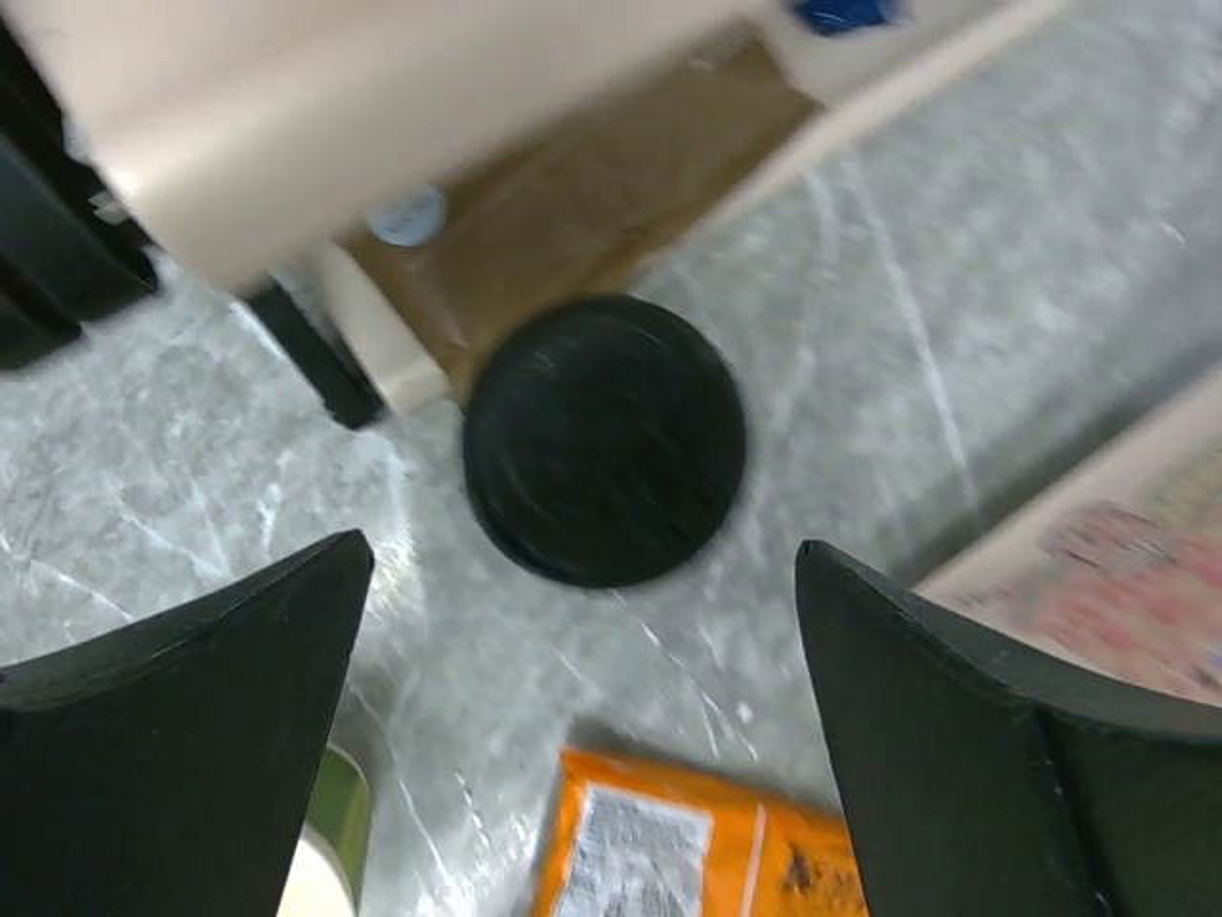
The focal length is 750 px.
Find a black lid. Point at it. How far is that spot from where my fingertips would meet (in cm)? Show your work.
Where the fingertips would meet: at (578, 552), depth ~ 14.9 cm
Black lid: at (604, 434), depth ~ 21.6 cm
Ahead = object depth - fingertip depth = 21.6 - 14.9 = 6.7 cm
Right of the fingertips ~ 0.5 cm
Down from the fingertips ~ -2.6 cm
Total distance = sqrt(ahead**2 + right**2 + down**2) = sqrt(6.7**2 + 0.5**2 + (-2.6)**2) = 7.2 cm
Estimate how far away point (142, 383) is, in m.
0.306
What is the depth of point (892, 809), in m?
0.098
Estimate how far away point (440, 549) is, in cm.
32.2
